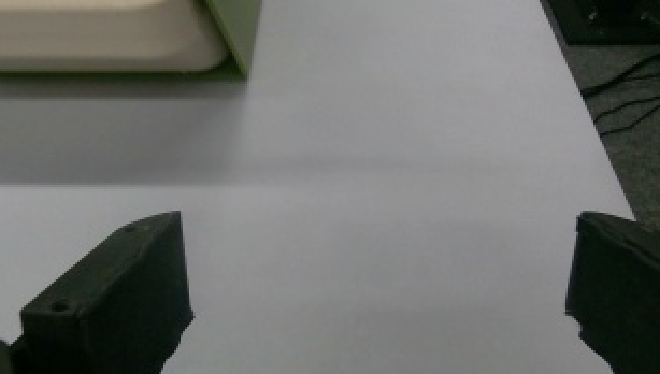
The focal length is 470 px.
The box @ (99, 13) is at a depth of 0.141 meters.
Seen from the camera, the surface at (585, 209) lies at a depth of 0.166 meters.
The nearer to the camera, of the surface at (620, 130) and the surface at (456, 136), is the surface at (456, 136).
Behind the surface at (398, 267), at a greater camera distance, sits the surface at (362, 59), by 0.061 meters.
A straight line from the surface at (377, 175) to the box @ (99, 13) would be 0.105 meters long.
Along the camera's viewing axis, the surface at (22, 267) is 0.160 meters out.
